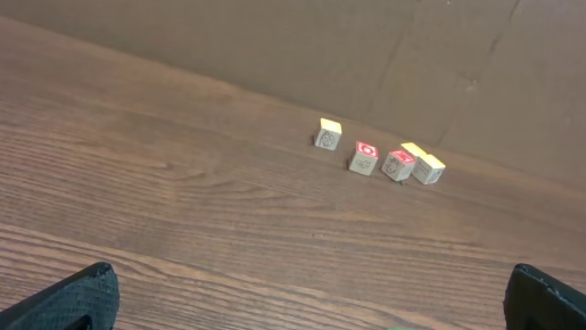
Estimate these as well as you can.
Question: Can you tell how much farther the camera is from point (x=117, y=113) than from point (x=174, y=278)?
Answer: roughly 15.6 centimeters

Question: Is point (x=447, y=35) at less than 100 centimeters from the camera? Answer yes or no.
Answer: yes

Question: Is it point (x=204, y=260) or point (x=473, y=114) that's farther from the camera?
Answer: point (x=473, y=114)

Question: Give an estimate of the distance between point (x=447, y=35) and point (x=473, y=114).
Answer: roughly 15.0 centimeters

